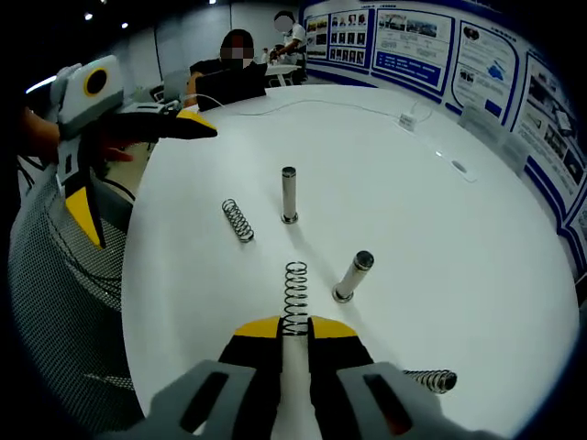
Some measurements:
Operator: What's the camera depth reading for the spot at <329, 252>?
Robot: 17.2 centimetres.
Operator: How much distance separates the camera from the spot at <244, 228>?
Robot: 17.6 centimetres.
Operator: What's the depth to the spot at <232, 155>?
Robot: 27.8 centimetres.
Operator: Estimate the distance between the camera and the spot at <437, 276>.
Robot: 15.1 centimetres.
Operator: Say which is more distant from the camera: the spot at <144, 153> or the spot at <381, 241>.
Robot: The spot at <144, 153>.
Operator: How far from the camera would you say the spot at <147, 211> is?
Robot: 20.5 centimetres.
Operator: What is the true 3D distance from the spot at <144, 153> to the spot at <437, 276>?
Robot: 320.6 centimetres.
